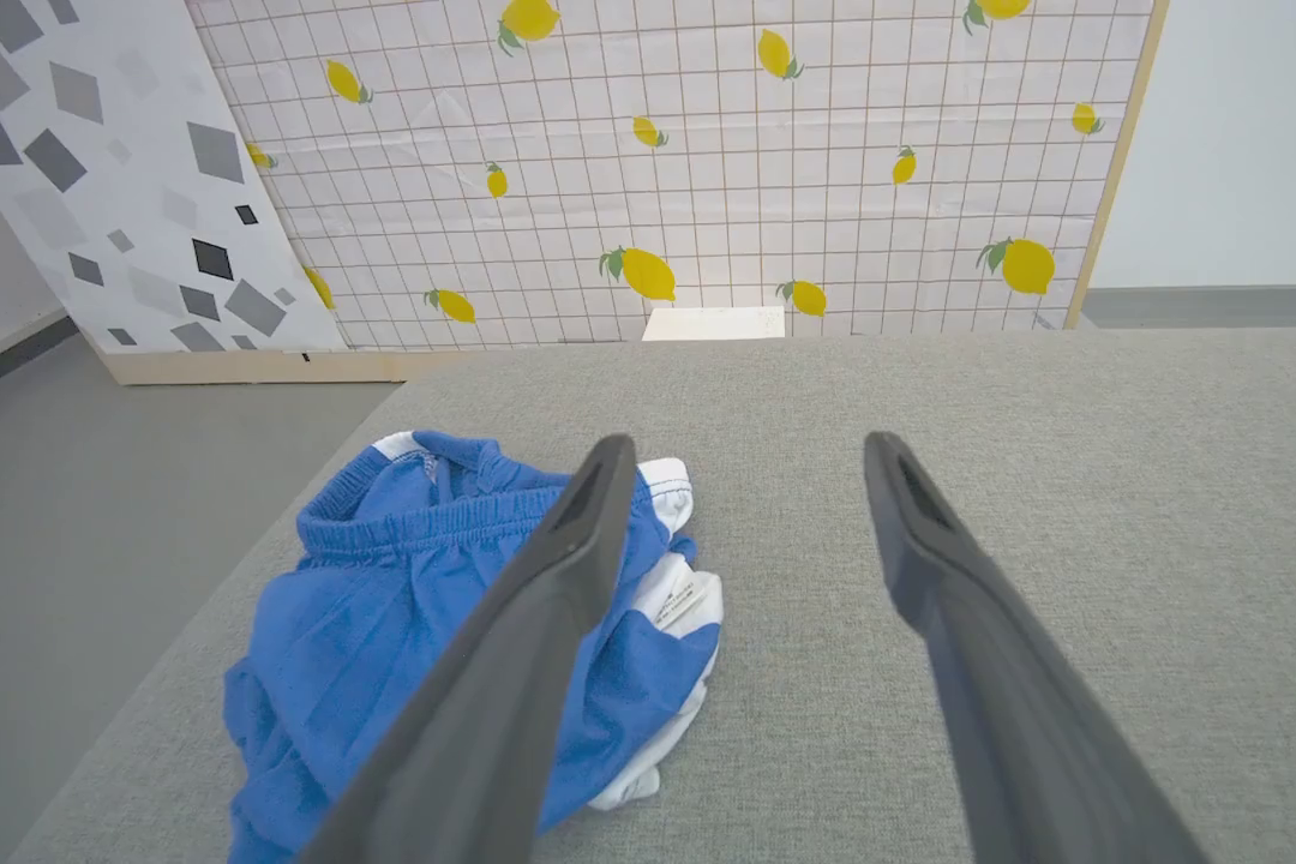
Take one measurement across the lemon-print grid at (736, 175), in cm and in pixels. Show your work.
True size ≈ 122.0 cm
Opposite edges: (264, 175), (1105, 175)
Size in the image = 1105 − 264 = 841 px
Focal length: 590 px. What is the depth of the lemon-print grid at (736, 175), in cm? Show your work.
Distance = focal length × true size / size in the image = 590 × 122.0 / 841 = 85.6 cm
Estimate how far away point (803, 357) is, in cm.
41.7
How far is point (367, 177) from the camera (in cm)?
85.1
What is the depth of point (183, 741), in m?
0.223
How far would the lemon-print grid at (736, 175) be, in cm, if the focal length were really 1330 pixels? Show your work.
Distance = focal length × true size / size in the image = 1330 × 122.0 / 841 = 192.9 cm
